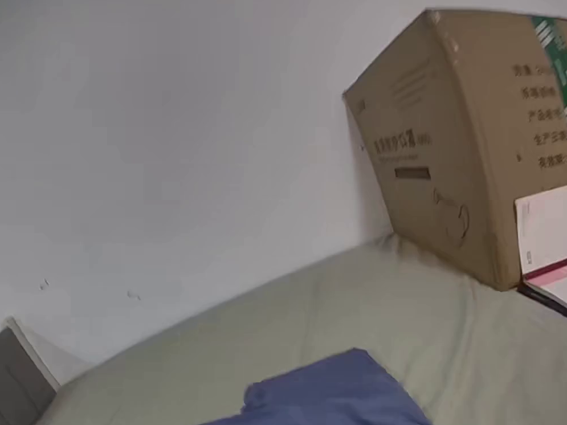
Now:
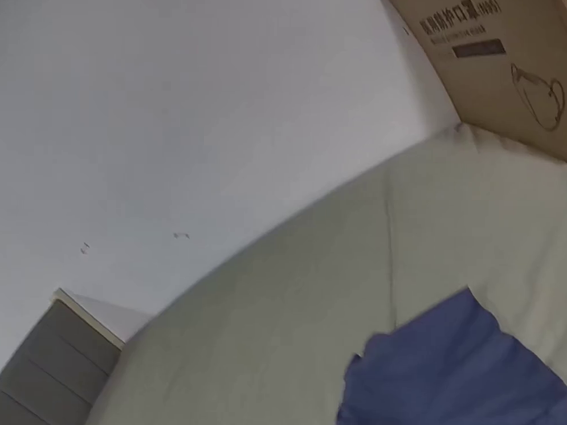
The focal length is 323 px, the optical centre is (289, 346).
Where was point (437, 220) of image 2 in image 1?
[348, 316]
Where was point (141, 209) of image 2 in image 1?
[103, 264]
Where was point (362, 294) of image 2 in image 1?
[278, 368]
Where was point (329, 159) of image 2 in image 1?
[274, 252]
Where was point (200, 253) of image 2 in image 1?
[148, 316]
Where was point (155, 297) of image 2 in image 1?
[98, 348]
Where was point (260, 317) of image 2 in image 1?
[193, 379]
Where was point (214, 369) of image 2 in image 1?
[147, 417]
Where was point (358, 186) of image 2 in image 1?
[294, 280]
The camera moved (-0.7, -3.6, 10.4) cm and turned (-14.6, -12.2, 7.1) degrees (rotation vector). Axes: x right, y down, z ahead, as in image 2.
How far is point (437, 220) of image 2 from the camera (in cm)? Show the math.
In image 1: (348, 316)
Lens distortion: too large to triangulate
Depth ≈ 45.6 cm
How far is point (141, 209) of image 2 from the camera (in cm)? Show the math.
In image 1: (103, 264)
Lens distortion: too large to triangulate
Depth ≈ 92.2 cm
